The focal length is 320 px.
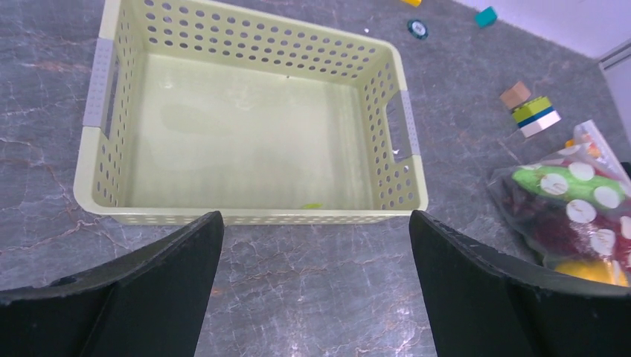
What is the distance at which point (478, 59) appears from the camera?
578 mm

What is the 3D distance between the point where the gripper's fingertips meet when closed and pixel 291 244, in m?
0.200

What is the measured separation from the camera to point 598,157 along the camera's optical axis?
44.1cm

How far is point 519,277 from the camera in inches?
2.92

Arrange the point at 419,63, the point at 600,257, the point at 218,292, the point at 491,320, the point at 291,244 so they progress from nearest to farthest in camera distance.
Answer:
the point at 491,320 < the point at 218,292 < the point at 291,244 < the point at 600,257 < the point at 419,63

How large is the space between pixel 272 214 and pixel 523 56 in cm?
64.1

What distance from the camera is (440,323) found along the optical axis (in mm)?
113

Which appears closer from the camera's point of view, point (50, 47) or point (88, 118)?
point (88, 118)

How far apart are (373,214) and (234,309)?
0.158 metres

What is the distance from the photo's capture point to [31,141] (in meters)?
0.285

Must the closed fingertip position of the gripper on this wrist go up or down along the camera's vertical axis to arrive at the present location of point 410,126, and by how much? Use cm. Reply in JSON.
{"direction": "up", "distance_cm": 7.5}

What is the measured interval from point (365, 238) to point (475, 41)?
0.456m

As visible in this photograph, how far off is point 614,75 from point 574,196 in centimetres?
60.0

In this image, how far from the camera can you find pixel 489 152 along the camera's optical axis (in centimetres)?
50.5

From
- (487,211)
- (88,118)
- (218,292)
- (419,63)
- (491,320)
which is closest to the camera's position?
(491,320)

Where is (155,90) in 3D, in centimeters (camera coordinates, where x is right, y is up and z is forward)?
(-17.6, 9.5, 33.9)

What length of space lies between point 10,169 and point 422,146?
0.450 meters

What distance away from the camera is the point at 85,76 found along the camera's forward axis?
320 mm

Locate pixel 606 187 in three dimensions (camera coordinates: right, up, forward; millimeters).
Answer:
(349, -10, 389)

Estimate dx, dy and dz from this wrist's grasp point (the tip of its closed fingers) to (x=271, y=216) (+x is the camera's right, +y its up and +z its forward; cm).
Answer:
(-3.9, -1.2, 12.2)

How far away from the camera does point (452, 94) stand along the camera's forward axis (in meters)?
0.516

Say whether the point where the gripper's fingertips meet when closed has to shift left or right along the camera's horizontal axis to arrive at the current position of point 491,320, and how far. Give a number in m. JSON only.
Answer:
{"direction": "right", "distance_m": 0.045}

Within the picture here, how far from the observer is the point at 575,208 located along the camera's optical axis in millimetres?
380

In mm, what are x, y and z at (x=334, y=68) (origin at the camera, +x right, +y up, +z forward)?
(17, 137, 395)

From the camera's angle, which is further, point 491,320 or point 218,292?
point 218,292
